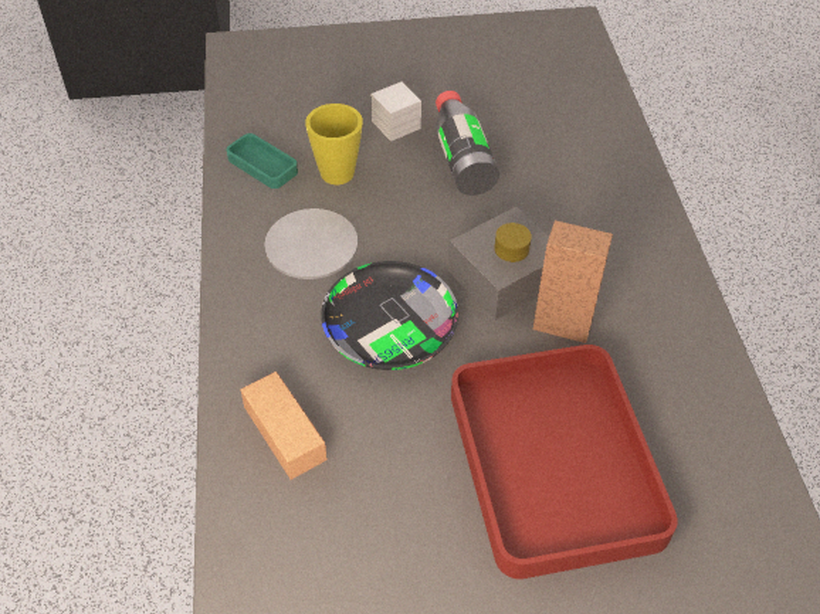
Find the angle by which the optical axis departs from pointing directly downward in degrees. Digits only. 39
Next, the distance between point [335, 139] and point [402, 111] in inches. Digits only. 4.9
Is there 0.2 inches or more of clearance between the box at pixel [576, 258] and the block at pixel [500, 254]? Yes
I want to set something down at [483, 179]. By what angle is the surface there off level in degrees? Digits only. 90
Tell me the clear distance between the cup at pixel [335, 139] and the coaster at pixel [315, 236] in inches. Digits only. 1.7
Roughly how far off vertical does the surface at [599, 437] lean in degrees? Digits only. 90
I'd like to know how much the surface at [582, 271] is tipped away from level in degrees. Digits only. 90
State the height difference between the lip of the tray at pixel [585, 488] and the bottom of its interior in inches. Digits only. 0.9
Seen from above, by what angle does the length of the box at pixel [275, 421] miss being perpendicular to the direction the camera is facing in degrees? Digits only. 57
